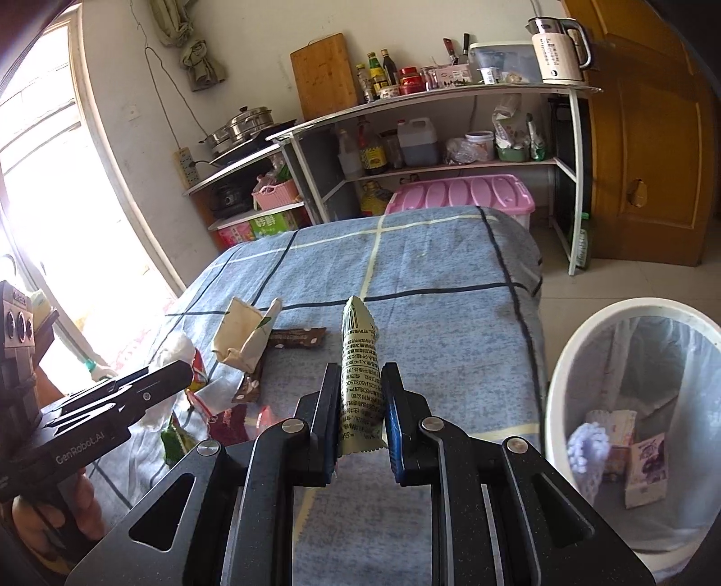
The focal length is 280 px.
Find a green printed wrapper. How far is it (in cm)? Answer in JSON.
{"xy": [361, 374], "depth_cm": 10.0}
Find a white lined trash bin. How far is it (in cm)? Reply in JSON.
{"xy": [563, 362], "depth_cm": 16.2}
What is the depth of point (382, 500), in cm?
14.1
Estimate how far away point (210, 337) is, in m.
0.339
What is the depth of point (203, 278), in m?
0.517
